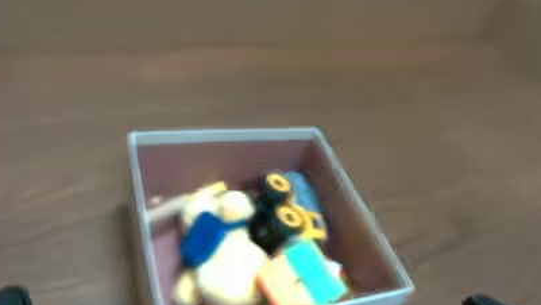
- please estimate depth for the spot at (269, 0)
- 71.2 centimeters.
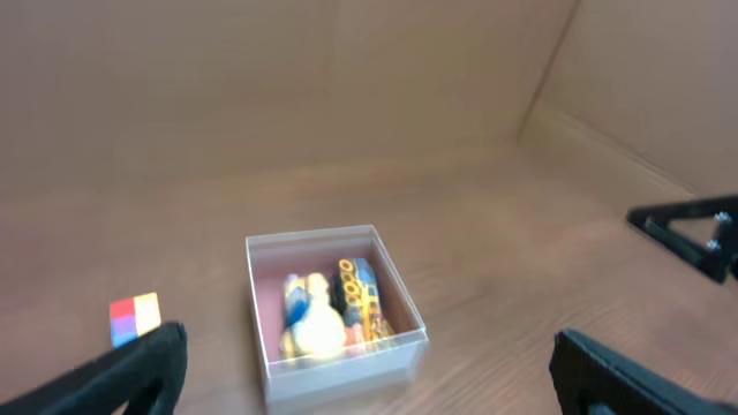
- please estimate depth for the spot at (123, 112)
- 59.7 centimeters.
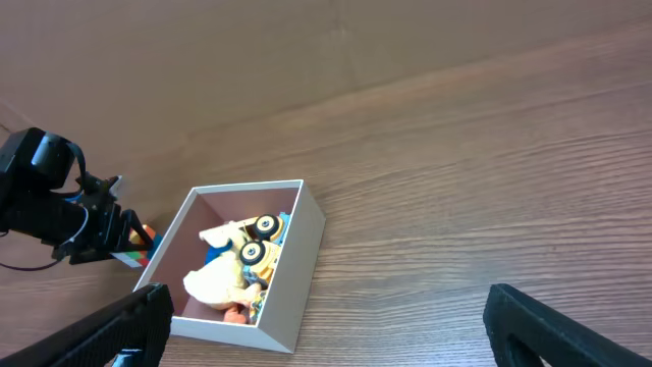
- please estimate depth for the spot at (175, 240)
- 46.2 centimeters.
